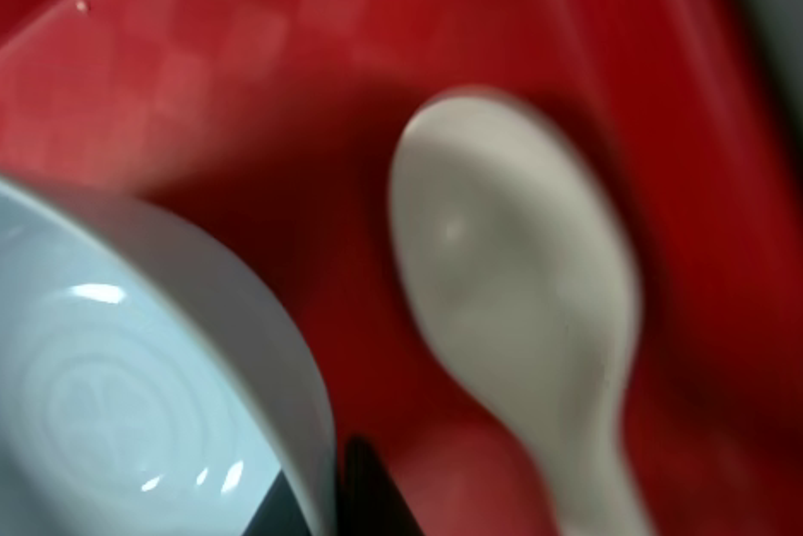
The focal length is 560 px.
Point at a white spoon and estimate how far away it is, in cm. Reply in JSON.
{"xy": [511, 242], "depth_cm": 9.1}
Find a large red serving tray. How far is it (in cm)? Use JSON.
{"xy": [202, 79], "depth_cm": 11.2}
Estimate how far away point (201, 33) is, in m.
0.111
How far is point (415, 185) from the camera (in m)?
0.095
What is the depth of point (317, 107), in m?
0.105
